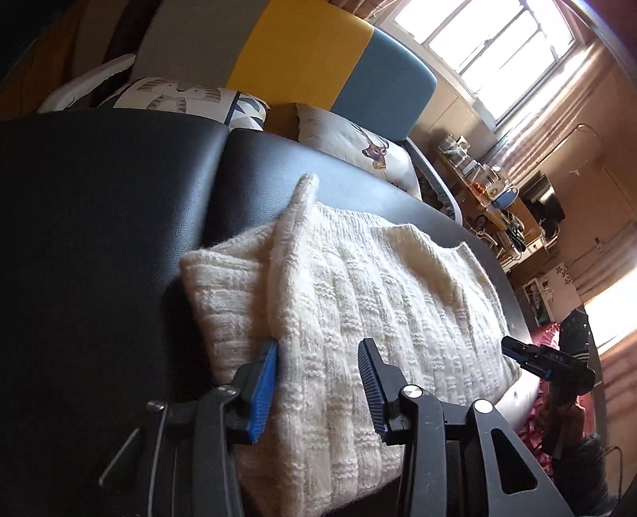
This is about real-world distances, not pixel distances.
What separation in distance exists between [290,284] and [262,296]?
0.066 ft

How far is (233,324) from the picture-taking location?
0.445 feet

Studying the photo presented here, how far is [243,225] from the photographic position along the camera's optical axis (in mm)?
231

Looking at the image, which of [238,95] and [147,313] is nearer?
[147,313]

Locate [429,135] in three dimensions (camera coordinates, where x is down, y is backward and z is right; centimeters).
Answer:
(-85.0, -117.3, 66.4)

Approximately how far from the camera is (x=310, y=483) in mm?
93

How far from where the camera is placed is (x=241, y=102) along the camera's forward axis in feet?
1.753

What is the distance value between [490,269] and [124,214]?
31.09 inches

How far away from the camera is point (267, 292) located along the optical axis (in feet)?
0.497

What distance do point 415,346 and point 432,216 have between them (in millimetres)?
411

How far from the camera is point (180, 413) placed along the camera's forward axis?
0.069 meters

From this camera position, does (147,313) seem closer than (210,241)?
Yes

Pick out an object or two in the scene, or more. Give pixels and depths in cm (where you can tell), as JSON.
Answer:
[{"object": "cream-white chunky-knit sweater", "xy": [358, 302], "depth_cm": 19.0}, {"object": "bright window", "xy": [490, 44]}]

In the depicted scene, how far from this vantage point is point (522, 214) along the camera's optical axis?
1.577 metres

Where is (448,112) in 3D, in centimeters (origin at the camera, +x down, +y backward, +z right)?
(-96.9, -104.5, 76.4)

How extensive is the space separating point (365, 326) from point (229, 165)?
0.243 meters

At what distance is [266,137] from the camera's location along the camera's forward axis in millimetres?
334

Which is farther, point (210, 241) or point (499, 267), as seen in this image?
point (499, 267)
